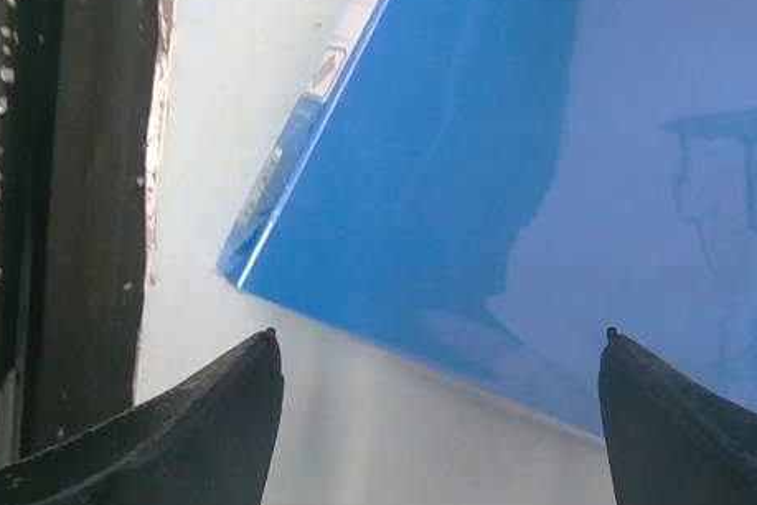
jaw tips to the blue folder forward along the gripper's pointing direction - 8.0 cm
sideways move to the blue folder - Right 5.1 cm
